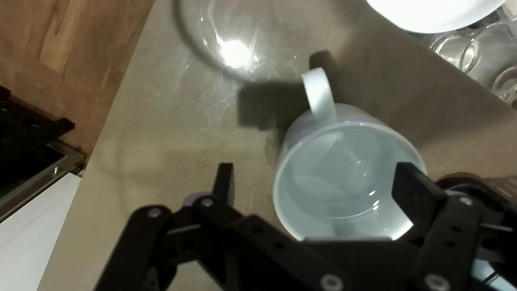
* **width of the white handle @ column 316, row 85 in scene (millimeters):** 13
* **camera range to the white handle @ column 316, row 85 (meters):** 0.167
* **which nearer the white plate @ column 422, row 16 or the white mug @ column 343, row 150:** white mug
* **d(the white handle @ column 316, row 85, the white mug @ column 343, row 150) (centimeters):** 7.6
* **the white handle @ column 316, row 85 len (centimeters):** 3.3
